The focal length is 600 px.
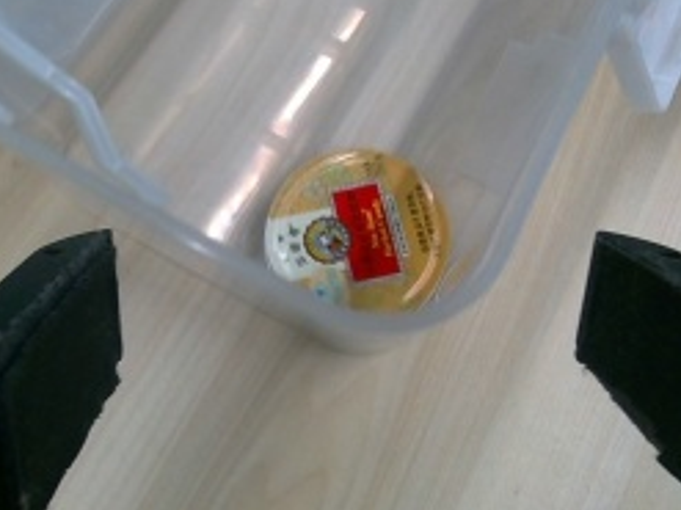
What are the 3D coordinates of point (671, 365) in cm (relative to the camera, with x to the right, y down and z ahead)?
(4.4, 1.5, 8.4)

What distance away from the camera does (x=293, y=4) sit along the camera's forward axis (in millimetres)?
290

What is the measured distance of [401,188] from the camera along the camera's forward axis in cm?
24.7

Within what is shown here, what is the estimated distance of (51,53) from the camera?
28.0 centimetres

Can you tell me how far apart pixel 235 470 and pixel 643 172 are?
212 millimetres

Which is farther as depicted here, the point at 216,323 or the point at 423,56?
the point at 423,56

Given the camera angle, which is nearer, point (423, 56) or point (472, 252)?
point (472, 252)

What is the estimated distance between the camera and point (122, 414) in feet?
0.77

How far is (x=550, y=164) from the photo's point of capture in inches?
10.55

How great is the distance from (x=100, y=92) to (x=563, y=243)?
0.724 feet

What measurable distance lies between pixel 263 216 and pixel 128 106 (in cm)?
8.6

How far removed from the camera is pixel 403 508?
0.23 m

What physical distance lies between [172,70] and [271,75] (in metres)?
0.05

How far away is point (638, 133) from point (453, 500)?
177 millimetres

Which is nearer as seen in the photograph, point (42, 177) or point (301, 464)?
point (301, 464)

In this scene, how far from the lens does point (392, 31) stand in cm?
28.6

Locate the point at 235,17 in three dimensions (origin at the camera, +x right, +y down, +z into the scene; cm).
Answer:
(-5.2, -11.7, 28.7)

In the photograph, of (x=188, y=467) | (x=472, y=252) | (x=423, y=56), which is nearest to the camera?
(x=188, y=467)

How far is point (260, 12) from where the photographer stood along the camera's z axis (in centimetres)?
28.8

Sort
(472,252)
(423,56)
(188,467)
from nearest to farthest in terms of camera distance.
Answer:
(188,467) < (472,252) < (423,56)

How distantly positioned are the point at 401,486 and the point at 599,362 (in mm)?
150

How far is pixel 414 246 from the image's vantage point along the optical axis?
9.54 inches

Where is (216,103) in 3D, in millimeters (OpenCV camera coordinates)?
(-58, -71, 274)
